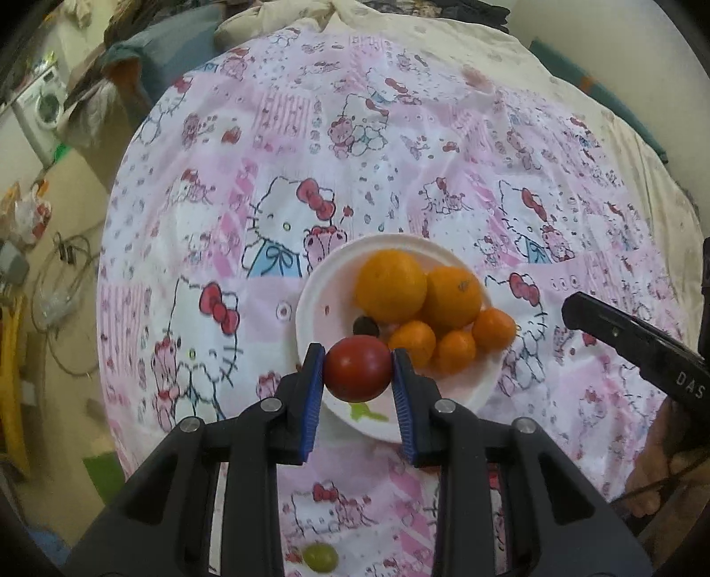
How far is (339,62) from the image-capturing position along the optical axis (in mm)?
389

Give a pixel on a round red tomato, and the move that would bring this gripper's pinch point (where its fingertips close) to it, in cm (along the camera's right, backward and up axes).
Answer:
(357, 367), offset (0.1, 2.6, 0.2)

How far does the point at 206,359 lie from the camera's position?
0.616 feet

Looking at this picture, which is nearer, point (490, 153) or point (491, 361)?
point (491, 361)

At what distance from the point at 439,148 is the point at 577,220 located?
0.821 ft

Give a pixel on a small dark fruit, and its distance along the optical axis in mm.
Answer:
(366, 327), 236 mm

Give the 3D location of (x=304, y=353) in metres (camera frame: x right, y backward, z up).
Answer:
(-0.040, -0.204, -0.053)

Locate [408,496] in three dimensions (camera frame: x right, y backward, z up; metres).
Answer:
(0.046, -0.186, -0.188)

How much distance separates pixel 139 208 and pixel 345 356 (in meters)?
0.317

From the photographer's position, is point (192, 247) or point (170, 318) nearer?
point (170, 318)

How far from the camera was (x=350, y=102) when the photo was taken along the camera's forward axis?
1.161 feet

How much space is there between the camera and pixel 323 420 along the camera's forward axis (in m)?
0.206

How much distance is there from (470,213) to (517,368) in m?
0.198

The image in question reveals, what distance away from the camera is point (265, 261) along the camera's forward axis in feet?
0.810

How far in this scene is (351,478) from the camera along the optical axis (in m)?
0.190

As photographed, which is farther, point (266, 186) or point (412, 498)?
point (266, 186)

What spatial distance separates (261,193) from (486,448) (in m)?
0.306

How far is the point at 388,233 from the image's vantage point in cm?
27.2

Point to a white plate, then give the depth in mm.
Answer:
(311, 306), 231 mm

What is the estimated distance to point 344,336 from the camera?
0.242m

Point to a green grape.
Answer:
(320, 557)
